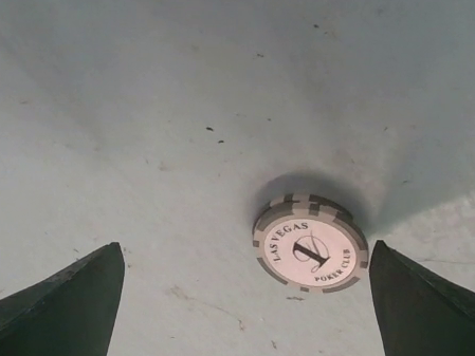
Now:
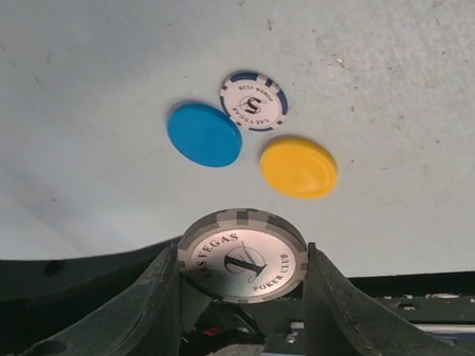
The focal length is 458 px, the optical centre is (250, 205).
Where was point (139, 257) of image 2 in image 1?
moved
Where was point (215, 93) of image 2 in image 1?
out of view
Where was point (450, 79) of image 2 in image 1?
out of view
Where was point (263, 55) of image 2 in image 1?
out of view
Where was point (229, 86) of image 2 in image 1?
out of view
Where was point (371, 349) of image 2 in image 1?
on the gripper
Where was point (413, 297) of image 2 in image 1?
out of view
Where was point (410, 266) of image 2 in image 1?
out of view
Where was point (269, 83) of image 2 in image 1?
out of view
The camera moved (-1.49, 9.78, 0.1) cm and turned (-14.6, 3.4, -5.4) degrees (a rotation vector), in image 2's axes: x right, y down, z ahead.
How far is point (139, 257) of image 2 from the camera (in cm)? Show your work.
Match in image 1: it moved, so can't triangulate
Depth: about 16.4 cm
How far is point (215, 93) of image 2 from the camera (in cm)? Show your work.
Match in image 1: out of view, so can't triangulate
Depth: about 26.7 cm
